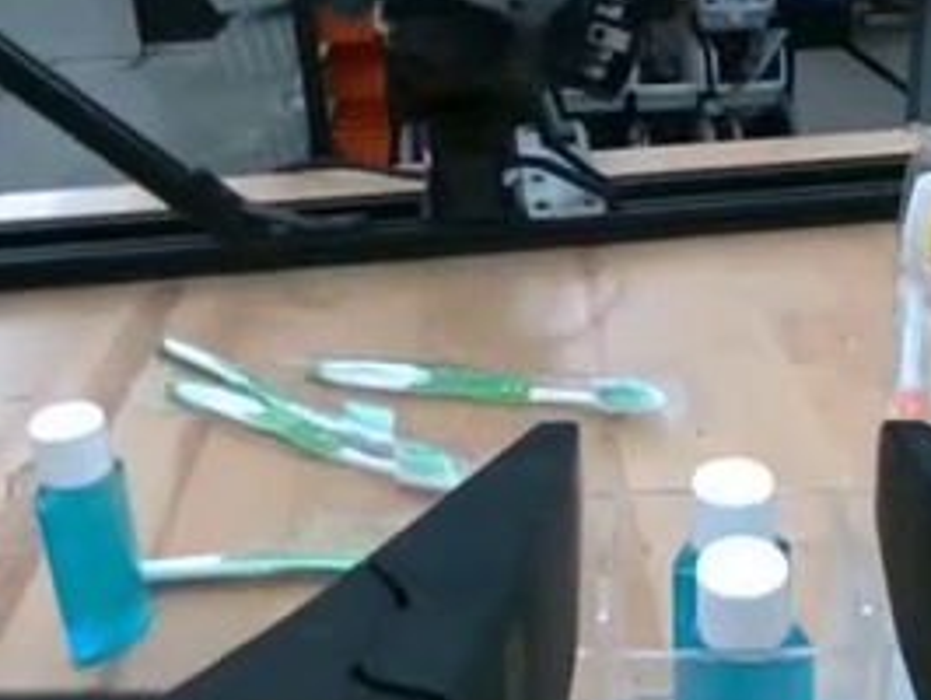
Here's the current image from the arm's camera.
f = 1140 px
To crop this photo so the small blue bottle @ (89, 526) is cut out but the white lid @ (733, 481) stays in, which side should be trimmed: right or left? Left
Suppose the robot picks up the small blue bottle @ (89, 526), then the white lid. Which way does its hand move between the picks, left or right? Right
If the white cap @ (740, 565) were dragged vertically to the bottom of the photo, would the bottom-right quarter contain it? Yes
